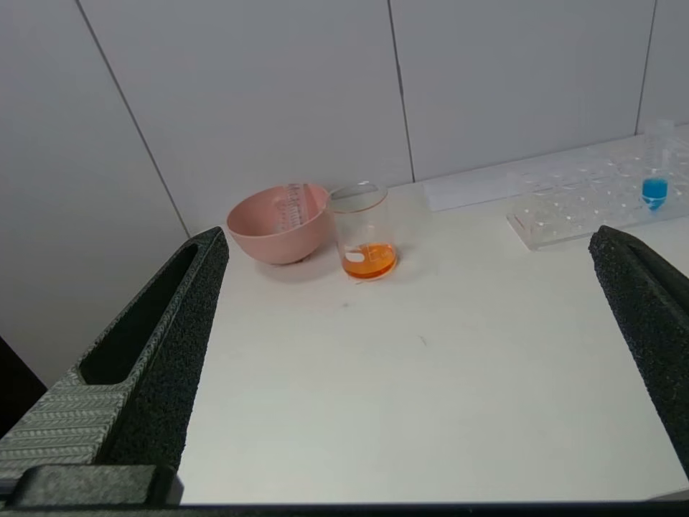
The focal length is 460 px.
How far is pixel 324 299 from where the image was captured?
0.578 meters

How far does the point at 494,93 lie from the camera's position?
0.713 meters

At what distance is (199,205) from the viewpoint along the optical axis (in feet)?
2.615

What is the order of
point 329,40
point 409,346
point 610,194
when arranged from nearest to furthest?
point 409,346, point 610,194, point 329,40

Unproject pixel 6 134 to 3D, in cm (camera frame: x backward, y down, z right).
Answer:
(-71.2, -18.3, -49.8)

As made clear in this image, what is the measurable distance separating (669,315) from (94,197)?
844 millimetres

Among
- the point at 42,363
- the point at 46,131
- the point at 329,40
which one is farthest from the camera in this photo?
the point at 42,363

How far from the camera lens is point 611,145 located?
716mm

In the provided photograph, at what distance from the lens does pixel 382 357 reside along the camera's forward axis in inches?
19.09

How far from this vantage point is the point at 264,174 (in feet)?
2.533

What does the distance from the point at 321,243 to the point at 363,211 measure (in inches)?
5.12

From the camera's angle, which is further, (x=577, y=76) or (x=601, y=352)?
(x=577, y=76)

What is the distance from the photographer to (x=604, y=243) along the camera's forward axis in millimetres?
116

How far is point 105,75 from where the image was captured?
67.1cm

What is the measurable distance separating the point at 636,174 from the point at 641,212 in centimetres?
10.6

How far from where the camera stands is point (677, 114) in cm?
74.3

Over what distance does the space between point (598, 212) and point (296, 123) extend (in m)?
0.458

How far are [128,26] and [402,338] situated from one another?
552 mm

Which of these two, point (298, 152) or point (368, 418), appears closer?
point (368, 418)

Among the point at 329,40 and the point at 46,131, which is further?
the point at 46,131

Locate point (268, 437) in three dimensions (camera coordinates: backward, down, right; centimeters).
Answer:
(-44.1, 16.8, -7.1)

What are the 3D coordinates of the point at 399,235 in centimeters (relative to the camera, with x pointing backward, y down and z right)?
(-65.0, -3.2, 7.9)

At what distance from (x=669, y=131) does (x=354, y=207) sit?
39.0 cm
